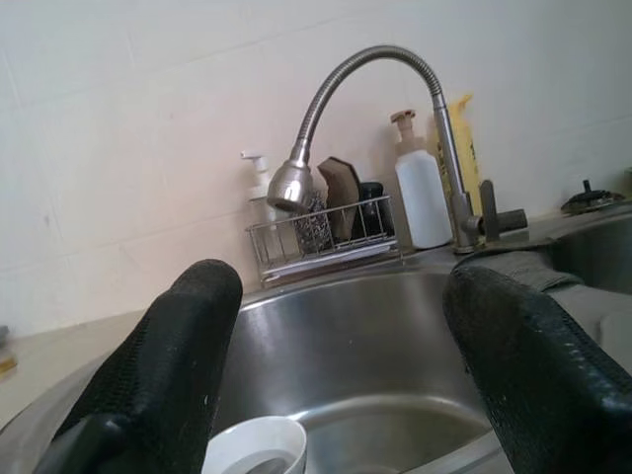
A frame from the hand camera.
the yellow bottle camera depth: 56.2 cm
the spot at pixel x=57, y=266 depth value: 64.7 cm
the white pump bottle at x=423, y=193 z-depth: 54.8 cm
